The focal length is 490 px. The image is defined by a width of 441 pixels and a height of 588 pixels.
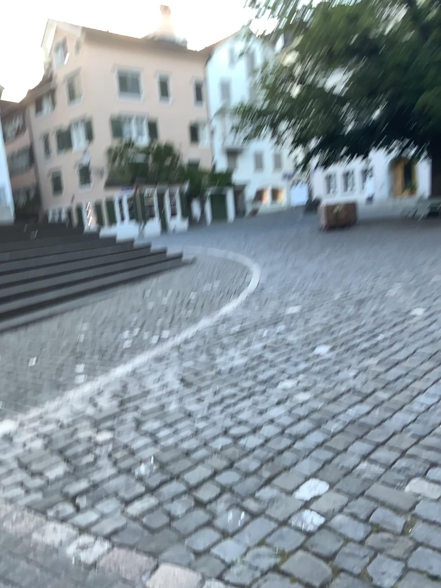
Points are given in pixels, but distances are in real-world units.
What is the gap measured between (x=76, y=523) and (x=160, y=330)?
281cm

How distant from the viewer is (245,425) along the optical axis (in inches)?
117

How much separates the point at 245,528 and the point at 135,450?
3.18 ft

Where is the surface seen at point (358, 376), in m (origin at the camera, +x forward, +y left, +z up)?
(3.53, -1.01, -0.65)

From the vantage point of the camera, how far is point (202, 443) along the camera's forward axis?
281 cm

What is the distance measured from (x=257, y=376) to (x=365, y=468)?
1.42 meters

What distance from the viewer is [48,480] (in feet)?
8.42

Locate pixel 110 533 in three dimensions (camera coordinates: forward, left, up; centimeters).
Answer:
(207, 46, -104)

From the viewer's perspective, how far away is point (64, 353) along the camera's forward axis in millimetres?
4539

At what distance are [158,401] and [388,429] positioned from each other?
5.12 feet

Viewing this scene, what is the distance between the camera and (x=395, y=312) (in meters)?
4.82

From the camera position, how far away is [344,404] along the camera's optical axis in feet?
10.3

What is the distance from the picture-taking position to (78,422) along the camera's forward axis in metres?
3.26

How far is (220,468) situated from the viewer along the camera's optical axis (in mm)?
2525

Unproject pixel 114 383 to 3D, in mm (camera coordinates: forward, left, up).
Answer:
(3832, 823, -755)

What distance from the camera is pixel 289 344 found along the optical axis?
437 centimetres

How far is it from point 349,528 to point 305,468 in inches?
19.4

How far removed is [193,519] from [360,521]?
717 mm
